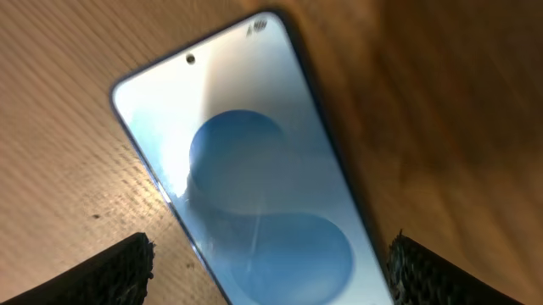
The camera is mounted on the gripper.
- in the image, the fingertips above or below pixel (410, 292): above
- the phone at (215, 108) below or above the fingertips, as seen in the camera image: above
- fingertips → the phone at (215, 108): 59 millimeters
